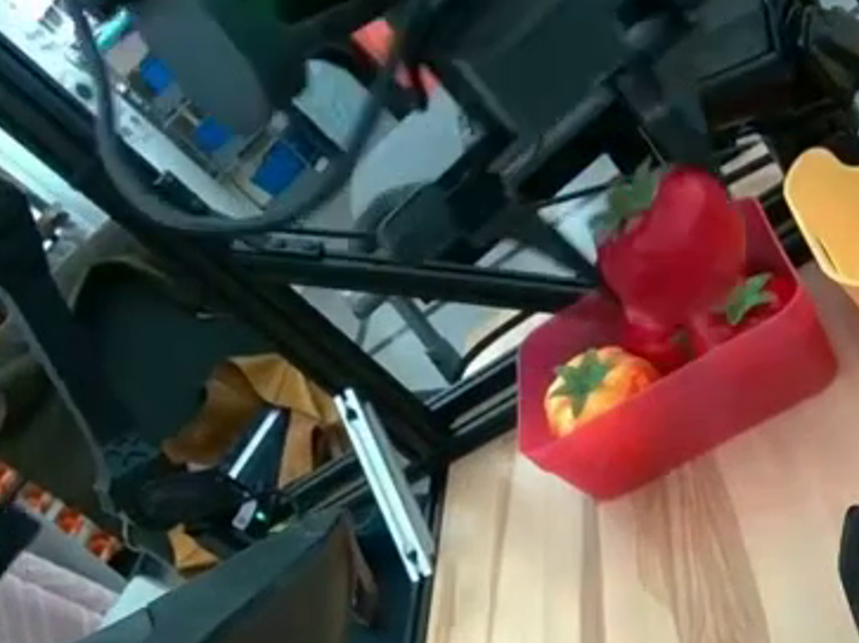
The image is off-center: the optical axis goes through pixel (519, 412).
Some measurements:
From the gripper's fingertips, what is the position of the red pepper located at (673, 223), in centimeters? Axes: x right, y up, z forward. [5.1, 9.9, 21.5]
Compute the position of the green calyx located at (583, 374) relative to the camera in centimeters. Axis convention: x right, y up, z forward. [3.4, 2.4, 47.2]
